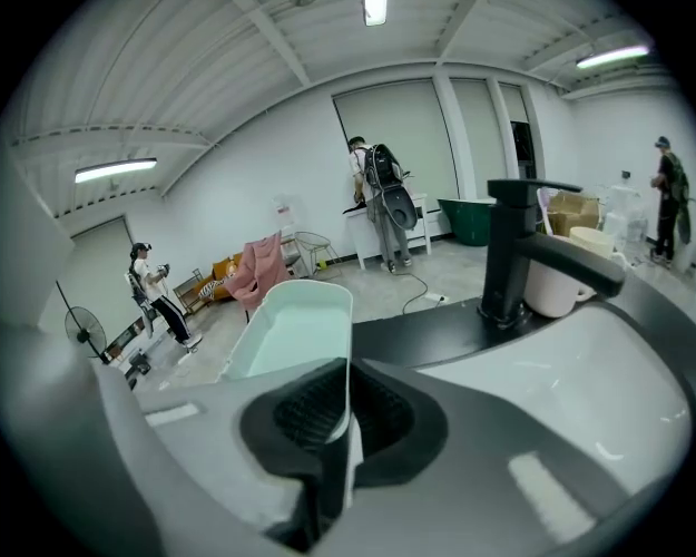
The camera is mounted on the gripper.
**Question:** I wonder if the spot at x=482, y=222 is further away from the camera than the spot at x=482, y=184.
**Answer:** no

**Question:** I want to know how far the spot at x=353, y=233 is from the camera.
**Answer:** ~2.10 m

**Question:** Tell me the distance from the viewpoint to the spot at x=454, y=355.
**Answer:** ~0.18 m

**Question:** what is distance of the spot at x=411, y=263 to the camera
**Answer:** ~2.05 m

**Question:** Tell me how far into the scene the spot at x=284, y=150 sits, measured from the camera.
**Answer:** ~2.09 m

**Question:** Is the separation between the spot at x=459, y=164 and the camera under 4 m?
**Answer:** yes

